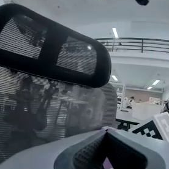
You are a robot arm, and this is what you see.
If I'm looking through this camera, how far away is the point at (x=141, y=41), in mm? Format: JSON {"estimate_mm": 3080}
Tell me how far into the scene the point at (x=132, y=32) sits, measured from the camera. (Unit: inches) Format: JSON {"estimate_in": 147.3}
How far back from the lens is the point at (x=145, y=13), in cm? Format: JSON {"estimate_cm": 302.8}
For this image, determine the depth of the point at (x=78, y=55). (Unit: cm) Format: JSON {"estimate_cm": 25.3}
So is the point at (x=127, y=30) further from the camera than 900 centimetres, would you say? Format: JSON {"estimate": false}
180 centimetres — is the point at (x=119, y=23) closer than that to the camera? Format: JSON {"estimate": false}
